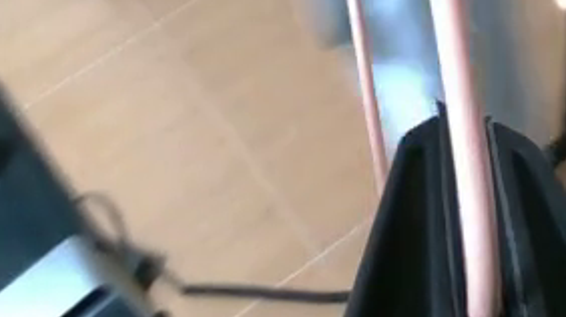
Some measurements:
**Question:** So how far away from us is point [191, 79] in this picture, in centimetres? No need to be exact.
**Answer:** The depth is 158 cm.

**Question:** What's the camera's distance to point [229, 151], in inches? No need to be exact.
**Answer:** About 57 in.

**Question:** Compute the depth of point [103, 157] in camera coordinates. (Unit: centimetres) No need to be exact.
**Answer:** Around 157 cm.

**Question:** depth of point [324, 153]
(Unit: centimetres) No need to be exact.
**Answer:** About 135 cm.

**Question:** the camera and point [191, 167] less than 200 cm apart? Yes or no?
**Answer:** yes

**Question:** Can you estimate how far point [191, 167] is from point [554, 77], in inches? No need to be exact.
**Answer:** I'd say 31 in.

